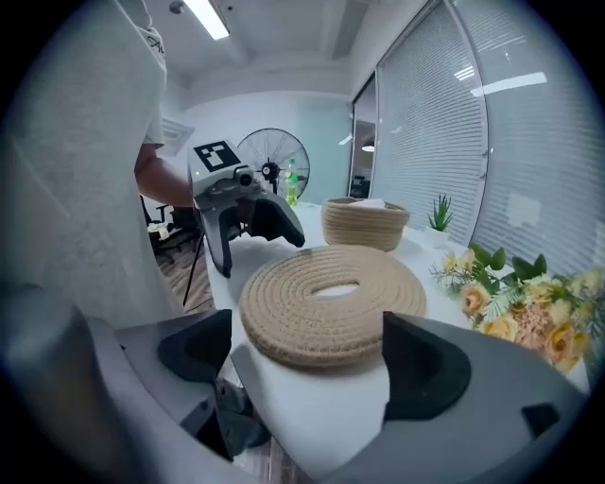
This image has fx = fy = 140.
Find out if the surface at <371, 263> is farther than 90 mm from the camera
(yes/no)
yes
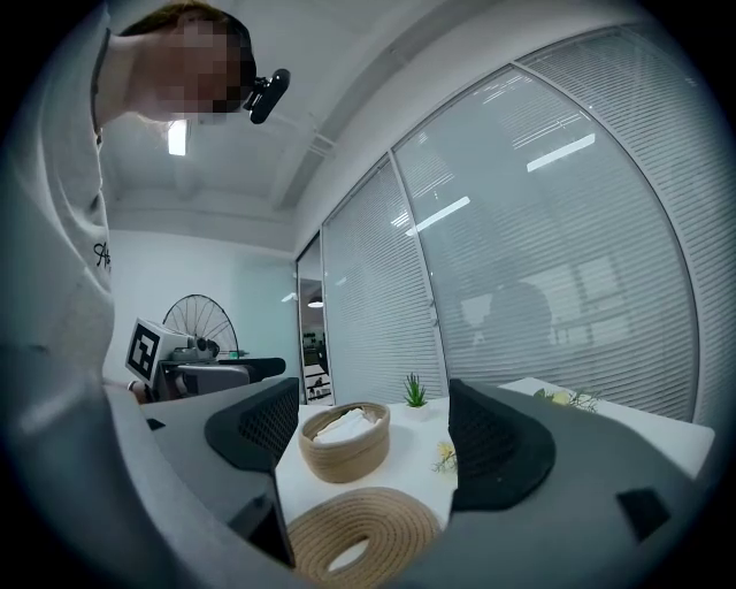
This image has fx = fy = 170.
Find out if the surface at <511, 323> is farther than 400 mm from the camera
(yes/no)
yes
